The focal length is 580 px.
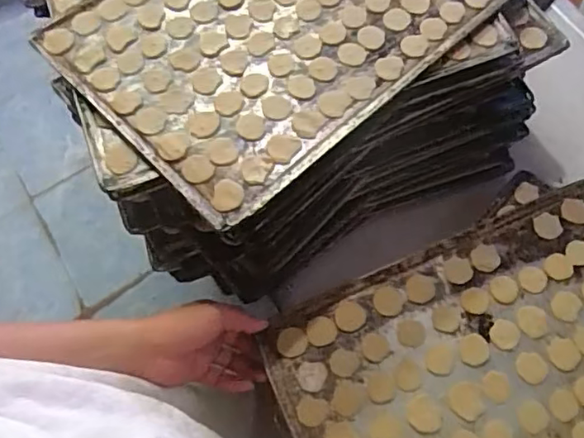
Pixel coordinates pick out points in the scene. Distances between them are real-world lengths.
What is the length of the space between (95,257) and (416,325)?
1.289 m

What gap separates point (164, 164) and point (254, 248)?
11.6cm

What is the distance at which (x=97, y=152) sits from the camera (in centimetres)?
58.3

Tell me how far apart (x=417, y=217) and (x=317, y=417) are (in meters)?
0.276

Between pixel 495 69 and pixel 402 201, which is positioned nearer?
pixel 495 69

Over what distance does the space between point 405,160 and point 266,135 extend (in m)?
0.176

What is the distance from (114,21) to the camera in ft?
2.133

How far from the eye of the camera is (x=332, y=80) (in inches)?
23.24

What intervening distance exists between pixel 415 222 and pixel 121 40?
1.316 ft

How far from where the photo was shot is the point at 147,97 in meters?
0.600

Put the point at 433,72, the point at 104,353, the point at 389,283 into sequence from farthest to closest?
the point at 389,283, the point at 433,72, the point at 104,353

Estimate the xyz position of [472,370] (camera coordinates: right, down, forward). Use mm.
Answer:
(195, 162, 605)

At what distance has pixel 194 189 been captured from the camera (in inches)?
21.39

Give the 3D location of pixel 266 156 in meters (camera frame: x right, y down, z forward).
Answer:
(-0.022, -0.060, 0.554)

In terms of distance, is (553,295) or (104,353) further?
(553,295)

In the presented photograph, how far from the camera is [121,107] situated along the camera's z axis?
0.597 m

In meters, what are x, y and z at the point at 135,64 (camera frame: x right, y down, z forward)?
(-0.159, -0.160, 0.616)

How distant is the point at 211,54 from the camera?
621 mm

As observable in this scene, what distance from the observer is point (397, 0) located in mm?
638

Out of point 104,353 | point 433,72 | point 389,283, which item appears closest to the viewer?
point 104,353

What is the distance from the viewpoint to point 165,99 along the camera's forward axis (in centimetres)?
59.8

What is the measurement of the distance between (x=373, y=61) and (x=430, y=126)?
0.311 ft

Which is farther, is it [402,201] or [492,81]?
[402,201]
